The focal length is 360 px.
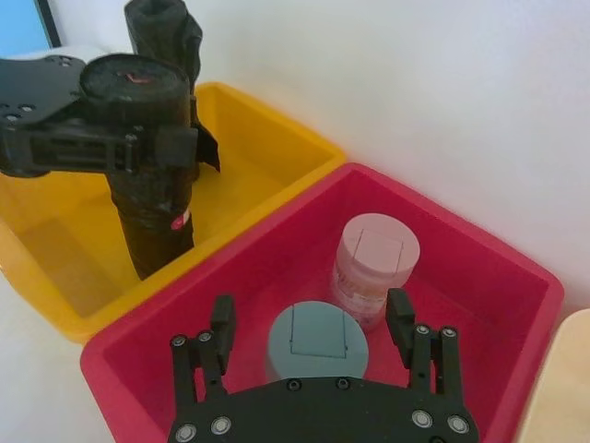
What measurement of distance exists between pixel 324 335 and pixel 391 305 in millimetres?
36

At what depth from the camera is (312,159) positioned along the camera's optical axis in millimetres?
330

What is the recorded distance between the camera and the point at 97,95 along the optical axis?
0.150 meters

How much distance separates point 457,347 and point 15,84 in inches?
8.40

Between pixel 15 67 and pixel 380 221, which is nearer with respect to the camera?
pixel 15 67

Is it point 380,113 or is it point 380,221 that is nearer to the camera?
point 380,221

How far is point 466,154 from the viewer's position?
0.259 meters

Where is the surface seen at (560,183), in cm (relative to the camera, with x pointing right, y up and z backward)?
(16.7, 2.4, -22.7)

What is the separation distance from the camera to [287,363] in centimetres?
16.6

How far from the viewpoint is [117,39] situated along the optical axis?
0.521 metres

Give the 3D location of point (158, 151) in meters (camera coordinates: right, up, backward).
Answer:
(-0.065, 0.033, -0.170)

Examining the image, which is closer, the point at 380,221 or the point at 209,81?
the point at 380,221

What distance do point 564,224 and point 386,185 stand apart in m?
0.121

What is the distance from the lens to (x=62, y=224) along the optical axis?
0.304 metres

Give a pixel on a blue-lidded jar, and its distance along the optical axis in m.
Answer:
[318, 336], 0.176 m

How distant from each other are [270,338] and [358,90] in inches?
8.38

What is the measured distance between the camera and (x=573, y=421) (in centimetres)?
24.1

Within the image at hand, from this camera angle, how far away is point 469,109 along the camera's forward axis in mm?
243
